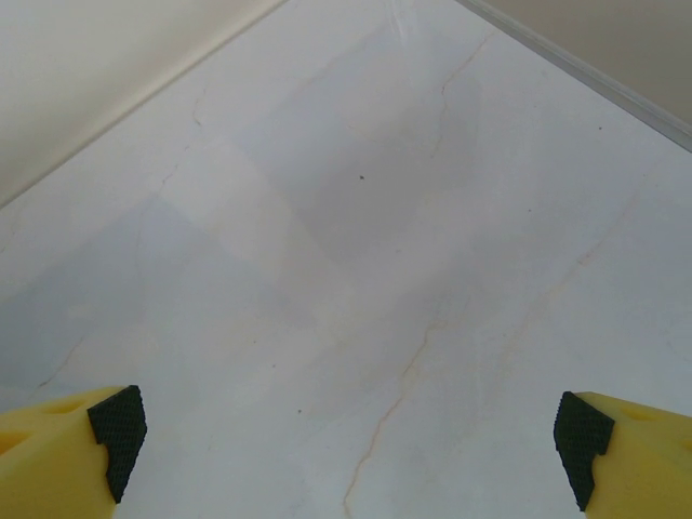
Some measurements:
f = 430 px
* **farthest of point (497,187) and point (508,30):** point (508,30)
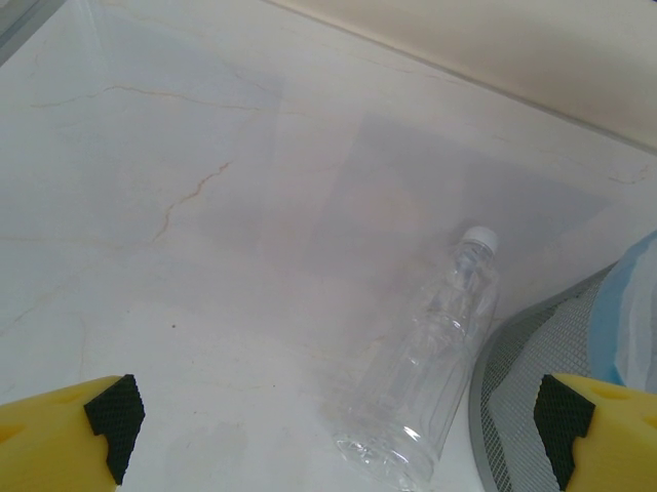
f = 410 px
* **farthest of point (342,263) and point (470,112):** point (470,112)
